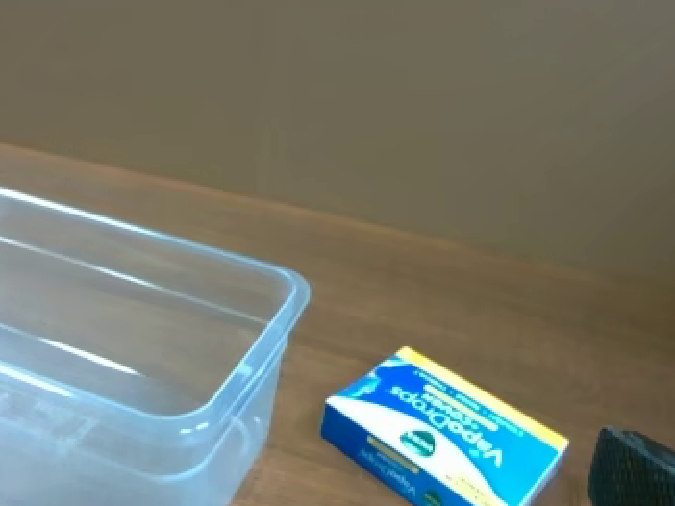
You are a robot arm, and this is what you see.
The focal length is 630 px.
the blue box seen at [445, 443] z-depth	33.1cm.
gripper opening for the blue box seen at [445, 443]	11.0cm.
